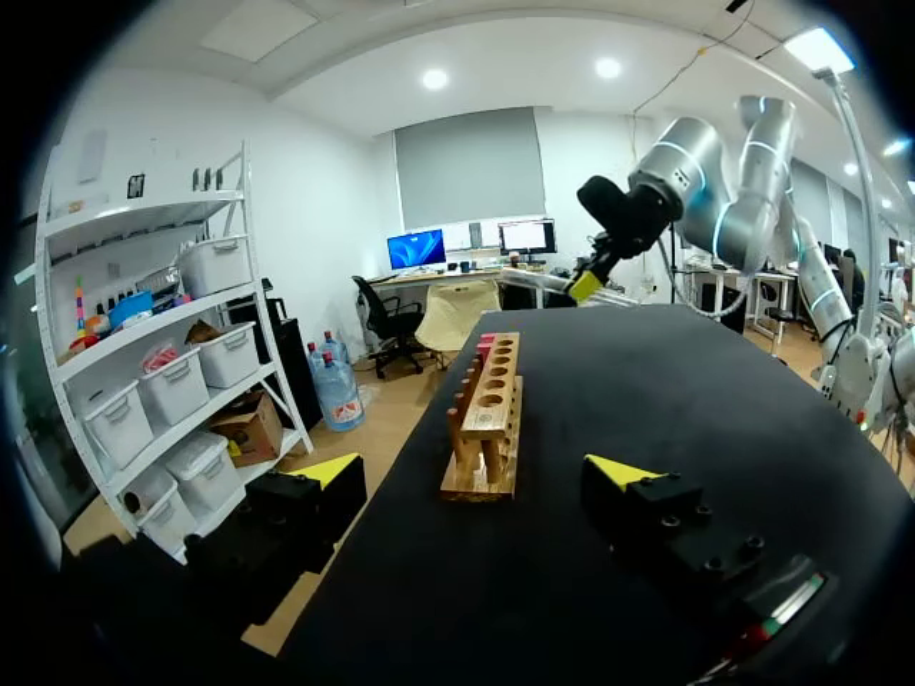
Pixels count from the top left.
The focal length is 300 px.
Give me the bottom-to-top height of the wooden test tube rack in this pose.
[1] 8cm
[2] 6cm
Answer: 1
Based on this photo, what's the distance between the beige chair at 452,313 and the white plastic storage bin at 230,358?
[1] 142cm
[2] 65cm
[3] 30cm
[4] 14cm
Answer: 1
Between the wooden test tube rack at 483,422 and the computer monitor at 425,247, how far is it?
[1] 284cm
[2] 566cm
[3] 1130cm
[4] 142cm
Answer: 1
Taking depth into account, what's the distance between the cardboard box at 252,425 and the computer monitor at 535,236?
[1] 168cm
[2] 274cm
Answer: 2
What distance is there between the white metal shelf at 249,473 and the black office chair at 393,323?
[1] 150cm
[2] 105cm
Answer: 1
